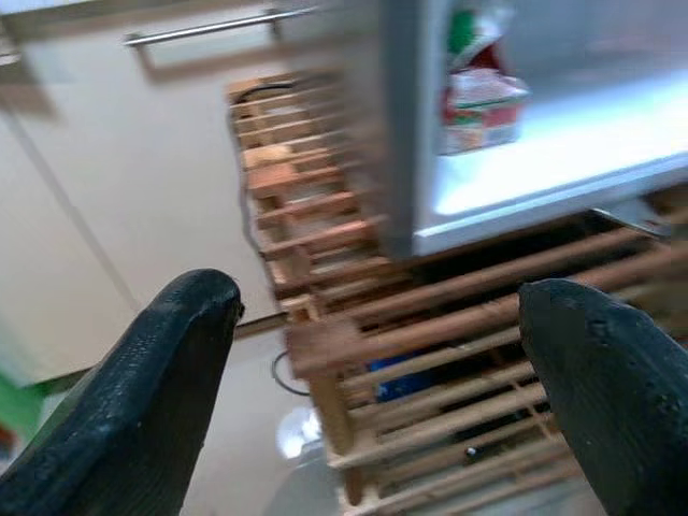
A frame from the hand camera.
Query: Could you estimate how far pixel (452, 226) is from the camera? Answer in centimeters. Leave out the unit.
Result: 30.4
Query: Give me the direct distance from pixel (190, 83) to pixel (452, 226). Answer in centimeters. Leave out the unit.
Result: 45.9
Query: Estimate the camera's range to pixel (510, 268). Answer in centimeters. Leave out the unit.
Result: 28.0
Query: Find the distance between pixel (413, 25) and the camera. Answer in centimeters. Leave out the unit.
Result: 20.1
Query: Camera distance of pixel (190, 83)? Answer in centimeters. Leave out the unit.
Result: 59.3
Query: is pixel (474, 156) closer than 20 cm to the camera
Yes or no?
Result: no
